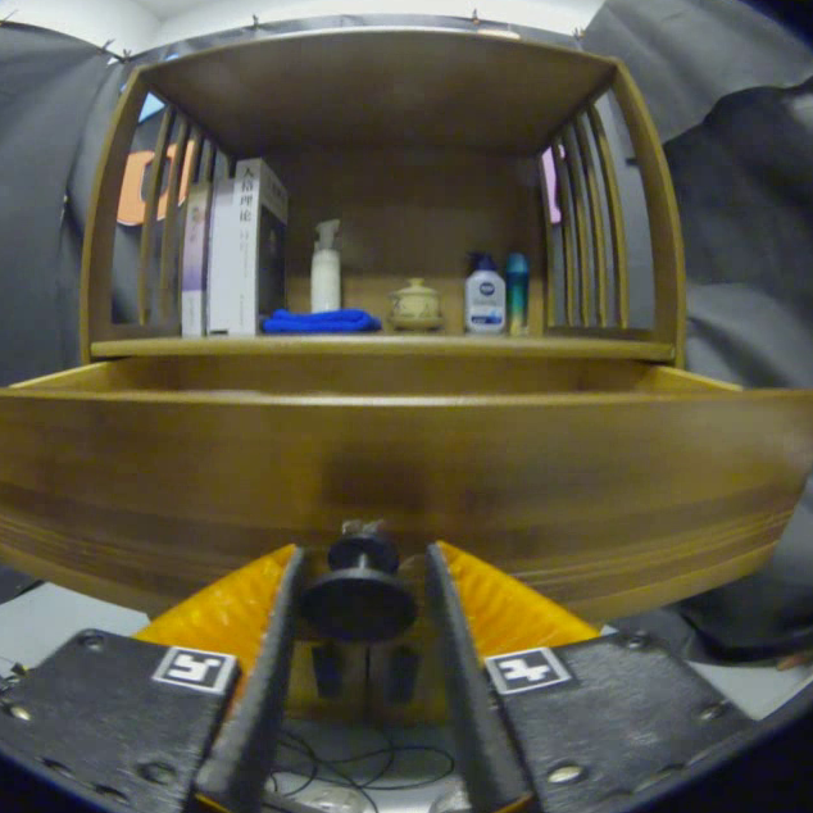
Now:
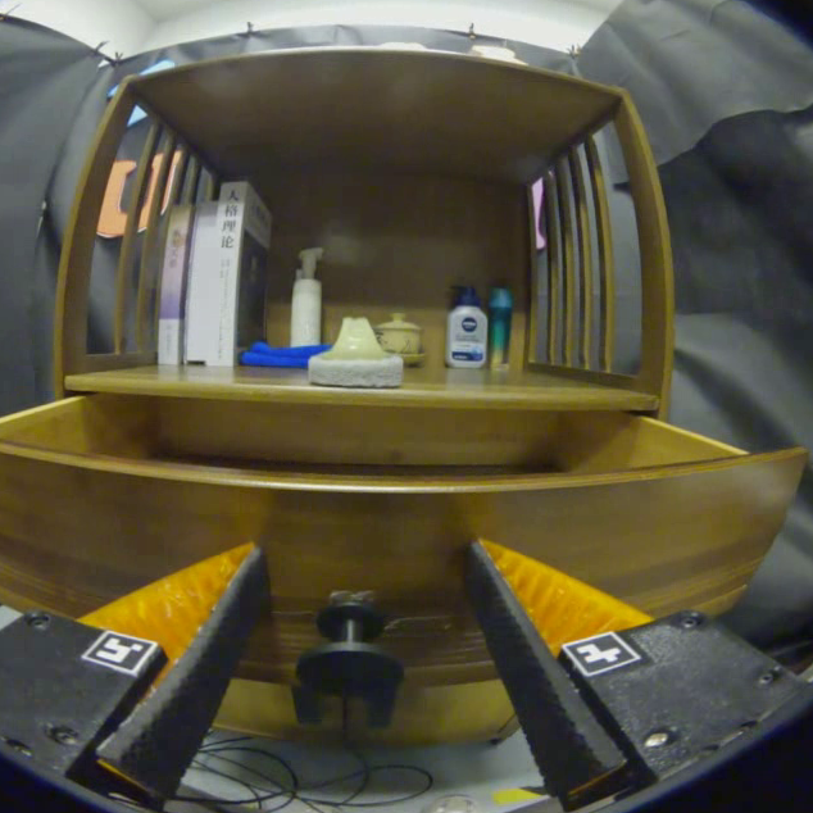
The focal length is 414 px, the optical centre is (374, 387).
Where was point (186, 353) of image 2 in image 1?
[209, 322]
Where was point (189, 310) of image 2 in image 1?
[210, 282]
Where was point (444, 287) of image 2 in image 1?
[460, 255]
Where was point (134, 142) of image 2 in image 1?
[148, 134]
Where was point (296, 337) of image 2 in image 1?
[317, 306]
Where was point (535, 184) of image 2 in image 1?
[544, 154]
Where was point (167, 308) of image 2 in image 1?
[189, 281]
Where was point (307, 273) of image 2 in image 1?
[325, 245]
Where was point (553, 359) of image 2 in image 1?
[571, 321]
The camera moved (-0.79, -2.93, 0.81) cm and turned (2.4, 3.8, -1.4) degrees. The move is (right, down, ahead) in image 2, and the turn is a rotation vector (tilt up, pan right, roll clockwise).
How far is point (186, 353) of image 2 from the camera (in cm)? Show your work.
Same point in image 1: (209, 322)
Lens distortion: too large to triangulate
Estimated depth ≈ 48.3 cm
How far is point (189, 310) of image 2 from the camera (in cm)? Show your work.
Same point in image 1: (210, 282)
Lens distortion: too large to triangulate
Estimated depth ≈ 47.4 cm
